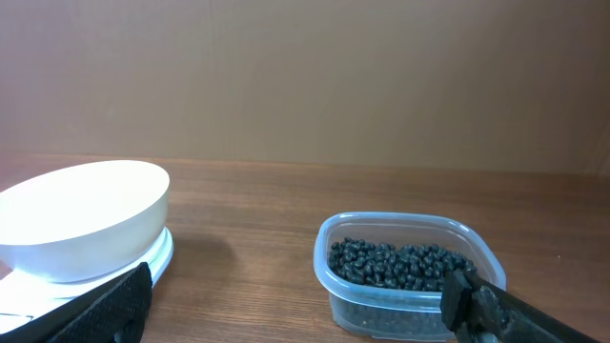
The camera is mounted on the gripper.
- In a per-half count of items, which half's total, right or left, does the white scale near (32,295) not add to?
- Right.
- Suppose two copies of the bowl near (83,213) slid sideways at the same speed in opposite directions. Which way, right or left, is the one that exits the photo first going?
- Left.
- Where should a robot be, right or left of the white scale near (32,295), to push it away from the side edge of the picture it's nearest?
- Left.
